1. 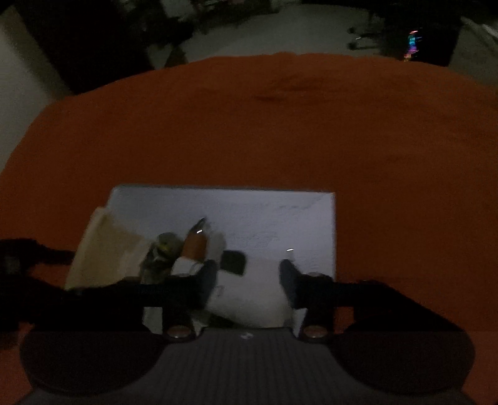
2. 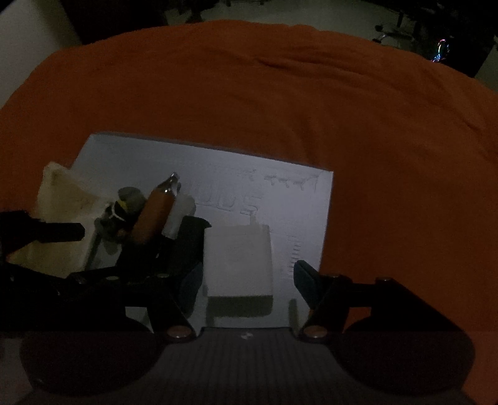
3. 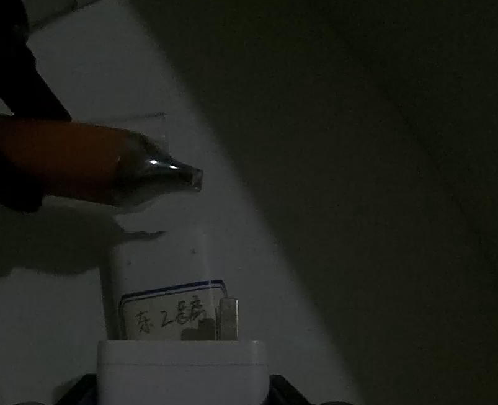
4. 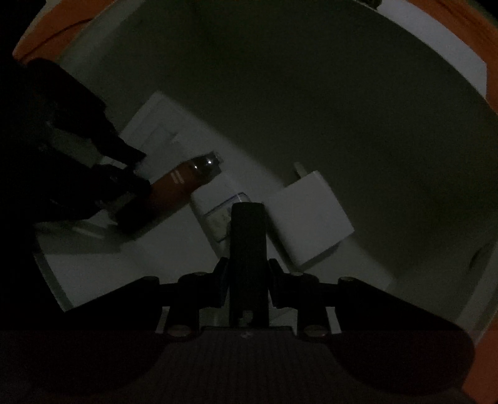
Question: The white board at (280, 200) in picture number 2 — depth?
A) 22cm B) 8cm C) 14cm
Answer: A) 22cm

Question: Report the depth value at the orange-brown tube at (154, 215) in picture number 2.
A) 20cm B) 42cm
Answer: A) 20cm

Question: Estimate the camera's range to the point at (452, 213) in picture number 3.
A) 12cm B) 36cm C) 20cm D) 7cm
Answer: C) 20cm

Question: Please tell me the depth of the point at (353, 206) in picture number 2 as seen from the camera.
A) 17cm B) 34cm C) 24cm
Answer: C) 24cm

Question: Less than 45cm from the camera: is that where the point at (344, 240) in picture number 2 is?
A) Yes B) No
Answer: A) Yes

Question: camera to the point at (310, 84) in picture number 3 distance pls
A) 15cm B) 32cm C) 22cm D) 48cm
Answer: C) 22cm

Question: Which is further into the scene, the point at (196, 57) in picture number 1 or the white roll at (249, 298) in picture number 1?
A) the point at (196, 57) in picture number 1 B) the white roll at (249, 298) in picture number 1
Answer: A) the point at (196, 57) in picture number 1

